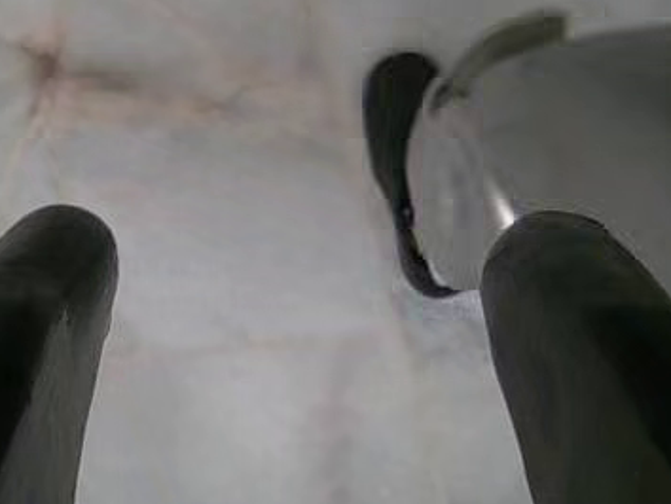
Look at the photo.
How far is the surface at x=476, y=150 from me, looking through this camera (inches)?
roughly 9.3 inches

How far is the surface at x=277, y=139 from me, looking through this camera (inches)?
roughly 23.7 inches

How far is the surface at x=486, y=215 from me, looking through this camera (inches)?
roughly 8.4 inches

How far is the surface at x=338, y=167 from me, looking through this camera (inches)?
roughly 23.9 inches

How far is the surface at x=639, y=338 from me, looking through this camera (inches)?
roughly 2.9 inches

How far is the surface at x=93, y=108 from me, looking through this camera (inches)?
roughly 23.4 inches

